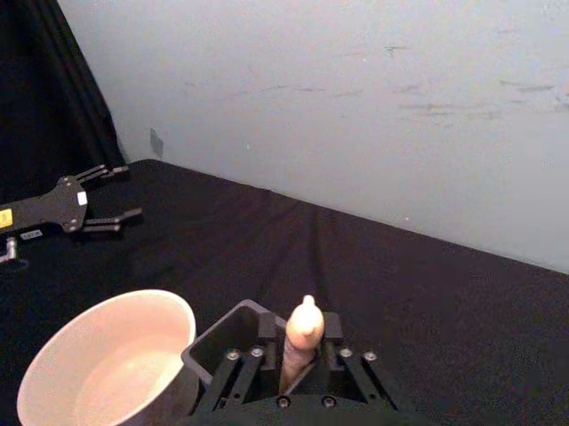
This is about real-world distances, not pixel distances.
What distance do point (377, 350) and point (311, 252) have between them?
0.159m

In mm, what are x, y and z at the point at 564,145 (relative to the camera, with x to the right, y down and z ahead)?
(245, -59, 302)

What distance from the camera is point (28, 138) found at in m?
0.857

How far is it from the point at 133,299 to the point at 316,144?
309 millimetres

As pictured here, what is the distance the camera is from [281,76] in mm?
478

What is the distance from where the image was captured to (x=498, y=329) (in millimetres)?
303

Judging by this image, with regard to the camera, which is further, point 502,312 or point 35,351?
point 35,351

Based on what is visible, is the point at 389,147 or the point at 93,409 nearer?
the point at 93,409

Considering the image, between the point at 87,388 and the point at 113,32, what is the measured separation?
69.5cm

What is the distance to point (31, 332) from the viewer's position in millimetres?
402

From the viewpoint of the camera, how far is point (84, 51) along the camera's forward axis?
0.853 m

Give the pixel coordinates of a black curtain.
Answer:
[52,89]

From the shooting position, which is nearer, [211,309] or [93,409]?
[93,409]

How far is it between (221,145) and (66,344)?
0.436 meters

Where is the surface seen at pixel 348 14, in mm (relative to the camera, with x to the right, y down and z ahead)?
(70, -214, 373)

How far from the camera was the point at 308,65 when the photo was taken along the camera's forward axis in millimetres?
440

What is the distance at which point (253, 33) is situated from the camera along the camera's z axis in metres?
0.473

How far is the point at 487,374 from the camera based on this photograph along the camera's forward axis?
0.274 m
